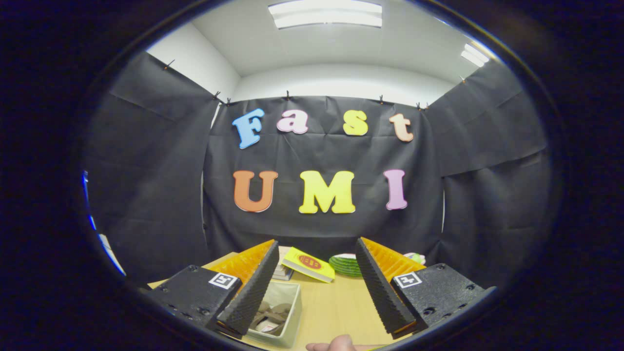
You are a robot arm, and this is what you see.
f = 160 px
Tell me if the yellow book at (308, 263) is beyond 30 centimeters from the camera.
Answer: Yes
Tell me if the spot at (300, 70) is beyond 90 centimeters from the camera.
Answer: Yes
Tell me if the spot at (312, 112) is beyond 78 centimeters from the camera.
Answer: Yes
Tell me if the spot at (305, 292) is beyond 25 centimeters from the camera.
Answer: Yes
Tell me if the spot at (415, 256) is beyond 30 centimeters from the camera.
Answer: Yes
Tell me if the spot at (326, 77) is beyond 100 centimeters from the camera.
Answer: Yes
